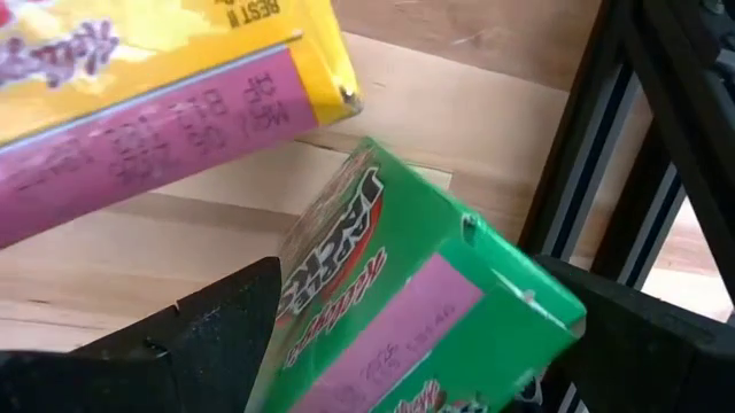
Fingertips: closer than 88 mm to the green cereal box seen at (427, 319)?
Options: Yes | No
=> Yes
